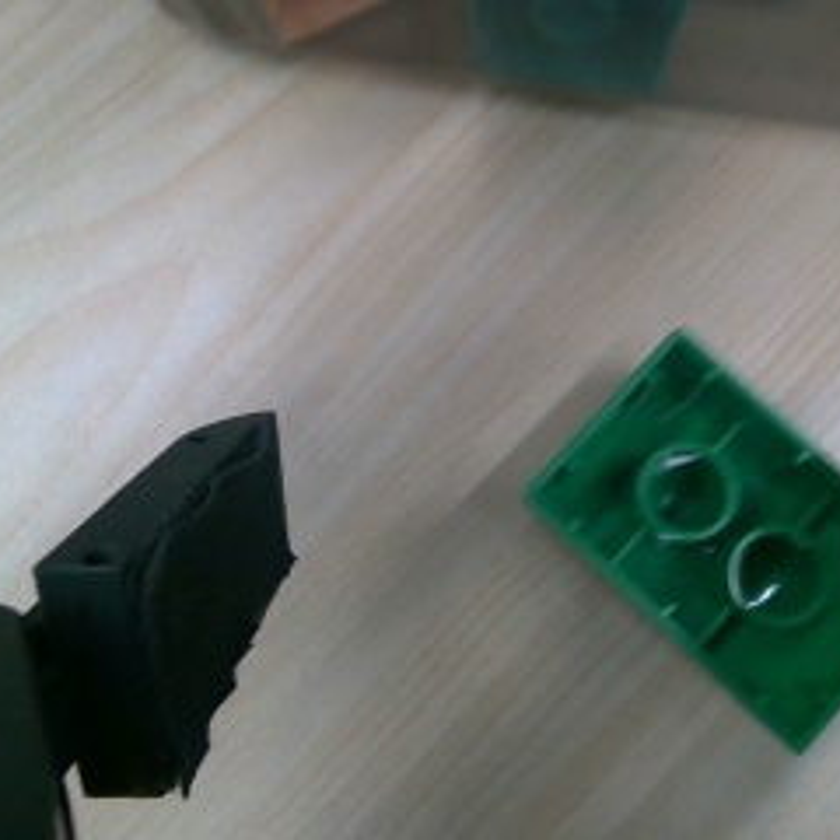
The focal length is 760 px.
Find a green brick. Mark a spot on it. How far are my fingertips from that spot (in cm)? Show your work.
Where the fingertips would meet: pixel (568, 471), depth ≈ 11.4 cm
Green brick: pixel (701, 505), depth ≈ 10.5 cm
Forward = object depth - fingertip depth = 10.5 - 11.4 = -0.9 cm
Right of the fingertips ≈ 1.8 cm
Down from the fingertips ≈ 0.4 cm
Total distance = √(forward² + right² + down²) = √((-0.9)² + 1.8² + 0.4²) = 2.1 cm
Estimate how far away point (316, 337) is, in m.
0.130
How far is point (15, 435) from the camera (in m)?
0.128
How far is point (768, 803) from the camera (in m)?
0.116
